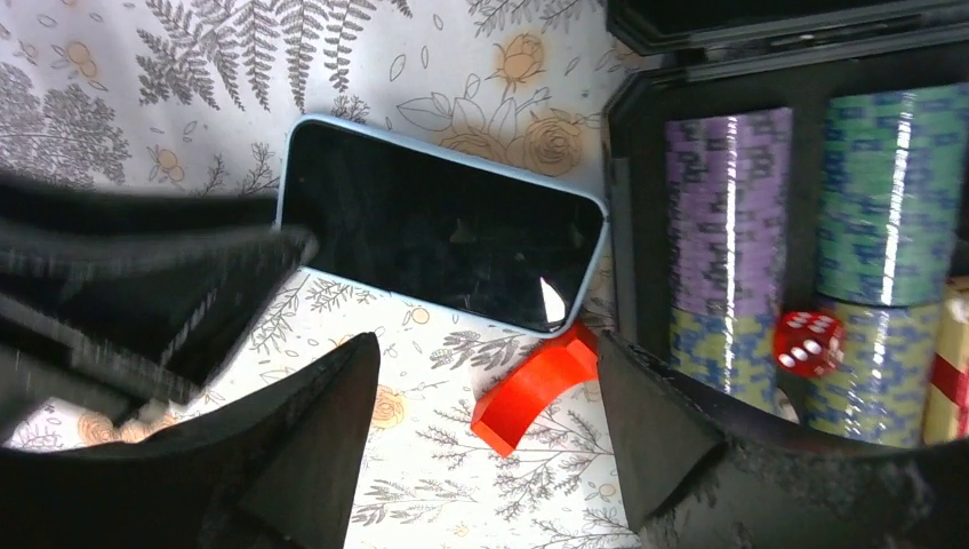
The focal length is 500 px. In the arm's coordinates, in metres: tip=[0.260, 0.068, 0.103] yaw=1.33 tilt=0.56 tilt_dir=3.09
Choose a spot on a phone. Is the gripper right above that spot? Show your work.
Phone: at (455, 231)
Going straight down, the gripper lands at: (510, 259)
Gap right in the picture ≈ -0.026 m
Gap up in the picture ≈ 0.013 m
Picture right, in the arm's axes = (cos(yaw), sin(yaw)) = (cos(1.33), sin(1.33)) = (0.238, 0.971)
Picture up, in the arm's axes = (-sin(yaw), cos(yaw)) = (-0.971, 0.238)
Move = gap right · picture right + gap up · picture up = -0.026 · (0.238, 0.971) + 0.013 · (-0.971, 0.238) = (-0.019, -0.022) m
Goal = tip + move = (0.260, 0.068) + (-0.019, -0.022) = (0.241, 0.046) m
Distance to move = √((-0.019)² + (-0.022)²) = 0.029 m
Lined up (within 0.02 m)? 0.029 ≥ 0.02, so no
